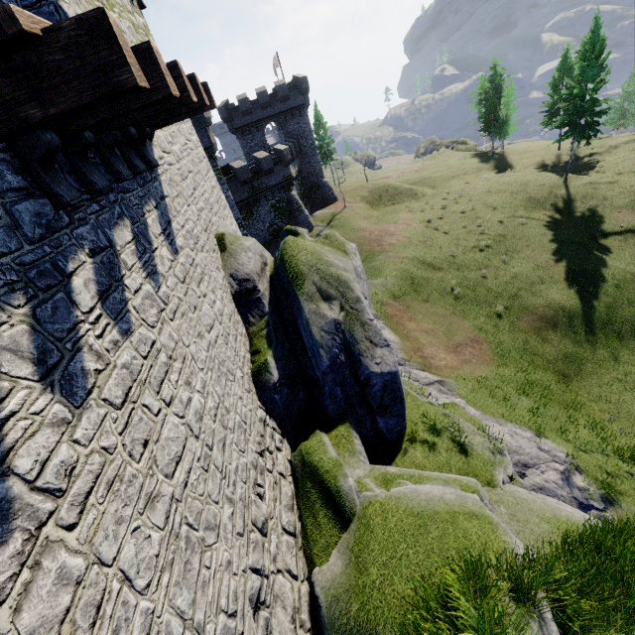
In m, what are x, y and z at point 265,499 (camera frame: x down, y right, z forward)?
(3.97, -1.14, 6.92)

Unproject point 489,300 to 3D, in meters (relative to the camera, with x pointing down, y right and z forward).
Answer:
(-1.42, 14.11, 26.03)

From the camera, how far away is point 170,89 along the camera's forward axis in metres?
3.77

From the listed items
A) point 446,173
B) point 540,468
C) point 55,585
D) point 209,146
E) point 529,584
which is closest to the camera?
point 55,585

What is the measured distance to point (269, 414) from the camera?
369 inches

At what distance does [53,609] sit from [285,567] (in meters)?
5.04

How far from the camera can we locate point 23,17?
232cm

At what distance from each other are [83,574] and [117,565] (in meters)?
0.39

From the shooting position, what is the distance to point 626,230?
29812 mm

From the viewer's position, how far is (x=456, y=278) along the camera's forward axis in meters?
27.5

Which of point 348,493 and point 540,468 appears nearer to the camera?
point 348,493

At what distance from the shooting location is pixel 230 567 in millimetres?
4930

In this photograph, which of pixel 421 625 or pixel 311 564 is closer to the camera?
pixel 421 625

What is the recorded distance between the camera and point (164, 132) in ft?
29.4

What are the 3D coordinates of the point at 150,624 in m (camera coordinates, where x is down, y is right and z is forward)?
(3.08, -1.68, 3.18)

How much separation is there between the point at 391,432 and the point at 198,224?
363 inches

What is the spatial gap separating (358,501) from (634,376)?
77.8ft

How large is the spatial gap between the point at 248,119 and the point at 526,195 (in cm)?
3553

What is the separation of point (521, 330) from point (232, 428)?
80.2 feet

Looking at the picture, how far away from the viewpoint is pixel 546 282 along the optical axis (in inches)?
1057

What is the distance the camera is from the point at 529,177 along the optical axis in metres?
40.4

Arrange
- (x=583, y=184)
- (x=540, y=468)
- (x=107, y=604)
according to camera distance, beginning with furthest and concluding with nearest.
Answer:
(x=583, y=184)
(x=540, y=468)
(x=107, y=604)

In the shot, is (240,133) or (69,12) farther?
(240,133)
